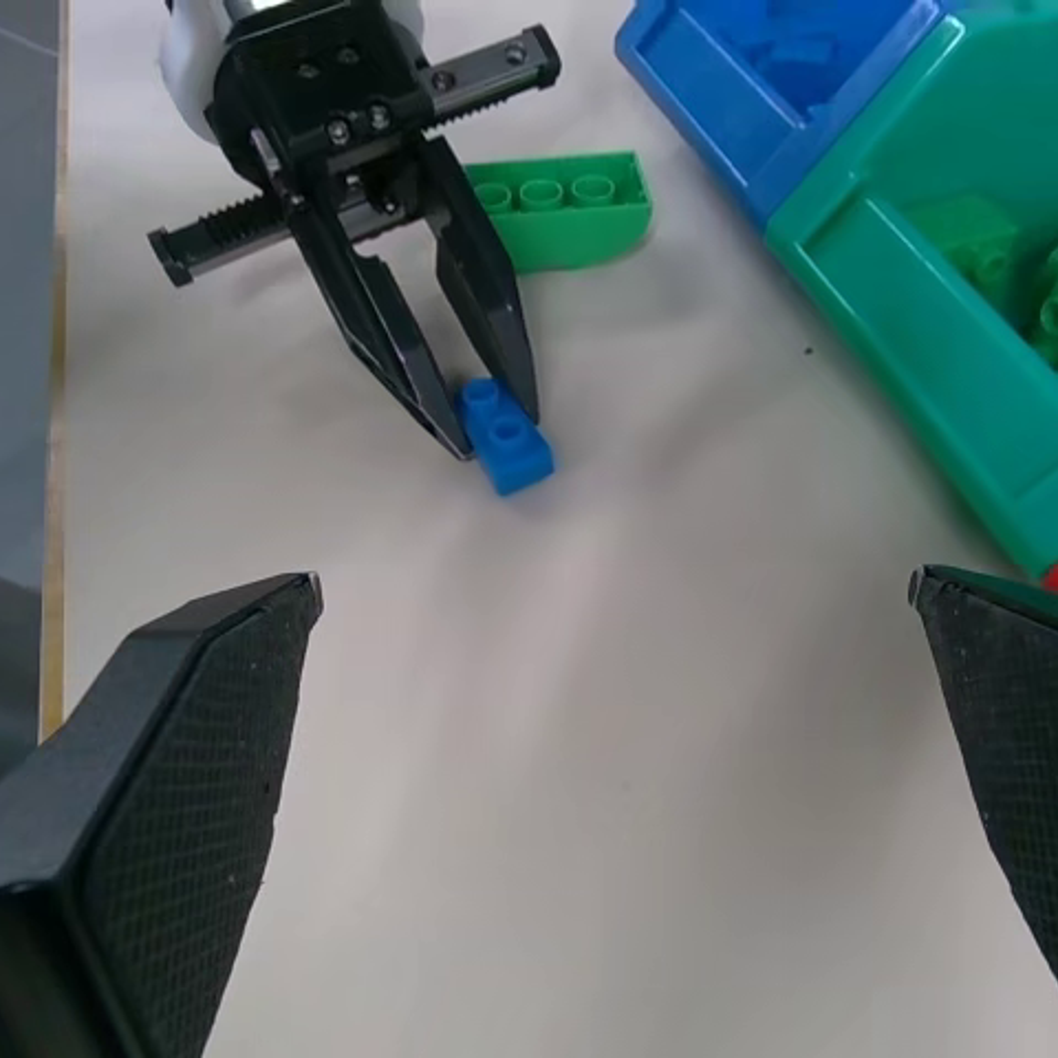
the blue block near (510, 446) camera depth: 0.22 m
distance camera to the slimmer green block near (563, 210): 0.26 m
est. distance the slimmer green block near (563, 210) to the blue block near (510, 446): 0.08 m
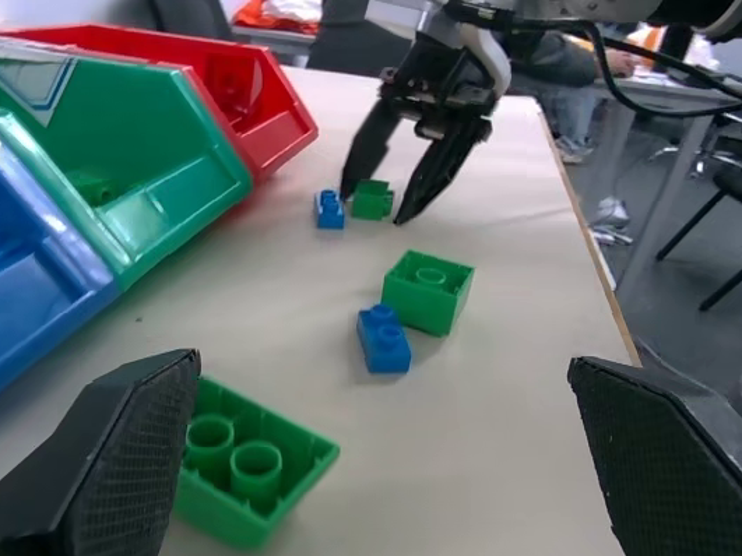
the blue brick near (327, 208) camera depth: 0.32 m
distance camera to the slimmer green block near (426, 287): 0.24 m
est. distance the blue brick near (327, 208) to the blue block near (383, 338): 0.14 m
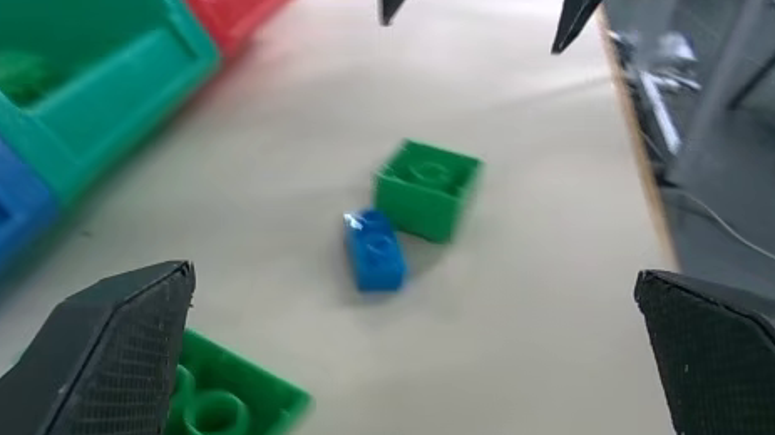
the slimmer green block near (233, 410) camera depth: 0.15 m
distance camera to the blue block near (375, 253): 0.22 m
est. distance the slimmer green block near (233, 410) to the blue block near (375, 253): 0.08 m
